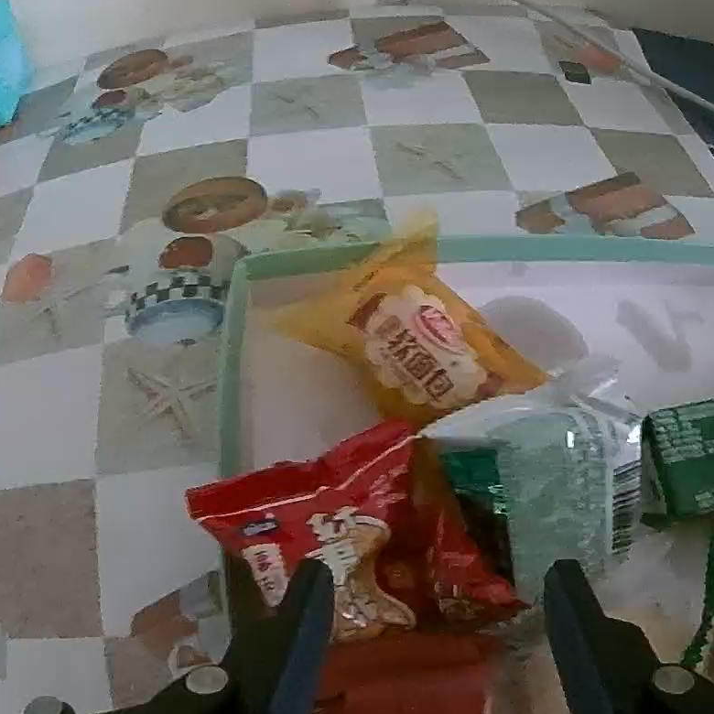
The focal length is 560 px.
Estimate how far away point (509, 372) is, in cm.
17.7
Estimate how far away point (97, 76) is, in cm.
28.6
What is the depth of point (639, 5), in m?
0.365
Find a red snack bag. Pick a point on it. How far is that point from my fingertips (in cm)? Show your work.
Where the fingertips would meet: at (433, 577), depth ≈ 13.1 cm
Red snack bag: at (332, 510), depth ≈ 15.7 cm
Forward = object depth − fingertip depth = 15.7 − 13.1 = 2.6 cm
Right of the fingertips ≈ -2.9 cm
Down from the fingertips ≈ -1.2 cm
Straight-line distance = √(forward² + right² + down²) = √(2.6² + (-2.9)² + (-1.2)²) = 4.1 cm
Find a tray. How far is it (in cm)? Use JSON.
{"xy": [693, 319], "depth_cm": 25.1}
